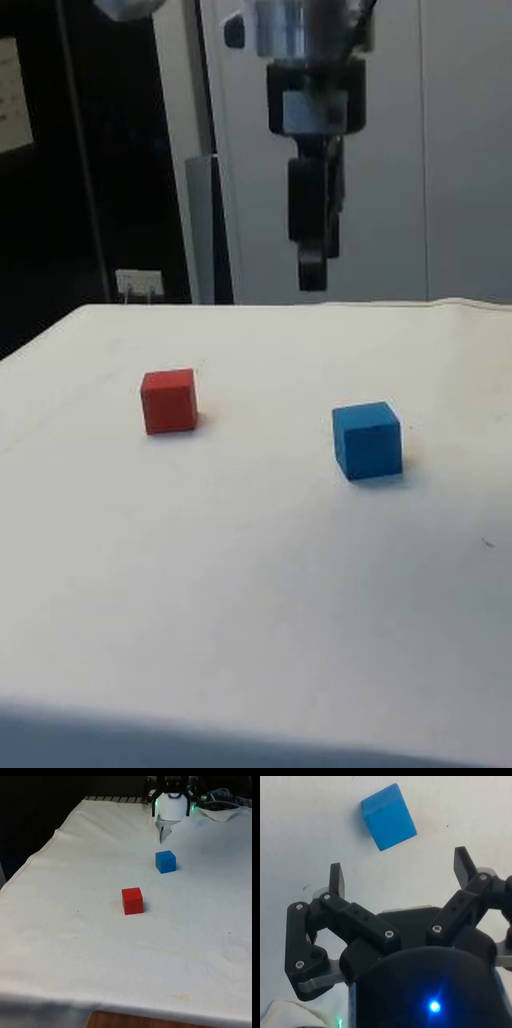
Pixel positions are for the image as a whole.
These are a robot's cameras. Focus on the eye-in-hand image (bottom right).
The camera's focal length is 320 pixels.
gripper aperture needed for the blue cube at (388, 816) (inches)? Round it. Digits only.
2

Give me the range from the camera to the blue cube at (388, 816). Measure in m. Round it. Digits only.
0.36

